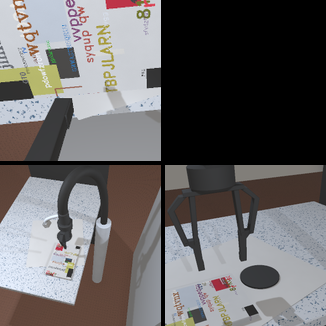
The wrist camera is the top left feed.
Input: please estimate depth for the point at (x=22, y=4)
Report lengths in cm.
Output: 18.6 centimetres, roughly.
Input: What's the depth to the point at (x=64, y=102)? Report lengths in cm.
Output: 13.0 centimetres or so.
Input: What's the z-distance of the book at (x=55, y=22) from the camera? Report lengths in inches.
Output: I'd estimate 7.5 inches.
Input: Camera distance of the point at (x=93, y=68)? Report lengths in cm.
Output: Approximately 21.3 centimetres.
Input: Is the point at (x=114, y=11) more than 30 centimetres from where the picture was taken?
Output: No
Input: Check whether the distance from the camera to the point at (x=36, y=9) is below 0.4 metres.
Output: Yes
